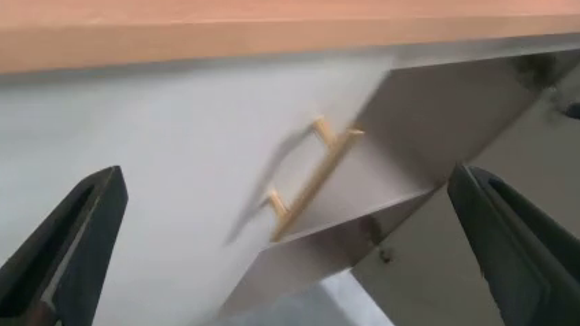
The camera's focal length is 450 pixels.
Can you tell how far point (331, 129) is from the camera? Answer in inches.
13.8 in from the camera.
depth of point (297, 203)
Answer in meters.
Somewhere near 0.375 m.
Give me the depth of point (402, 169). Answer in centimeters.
Looks like 74.9 cm.
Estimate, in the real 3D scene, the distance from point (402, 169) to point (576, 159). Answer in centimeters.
~24.1 cm
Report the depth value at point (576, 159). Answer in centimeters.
It's 58.4 cm away.
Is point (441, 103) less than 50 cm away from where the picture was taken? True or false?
false
